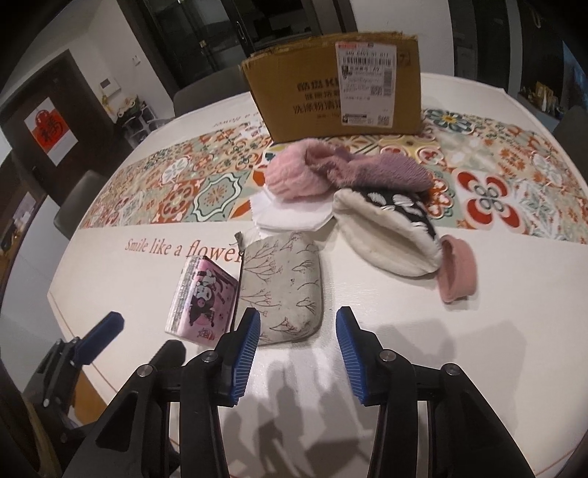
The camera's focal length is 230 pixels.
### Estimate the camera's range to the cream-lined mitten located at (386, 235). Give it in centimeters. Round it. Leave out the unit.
17

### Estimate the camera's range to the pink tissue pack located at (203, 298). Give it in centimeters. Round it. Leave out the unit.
17

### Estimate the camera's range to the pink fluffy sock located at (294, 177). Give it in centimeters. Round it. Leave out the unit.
20

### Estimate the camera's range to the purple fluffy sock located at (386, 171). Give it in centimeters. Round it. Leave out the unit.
18

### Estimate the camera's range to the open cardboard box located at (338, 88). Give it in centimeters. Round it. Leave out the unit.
23

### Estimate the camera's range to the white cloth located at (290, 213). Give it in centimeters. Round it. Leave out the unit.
22

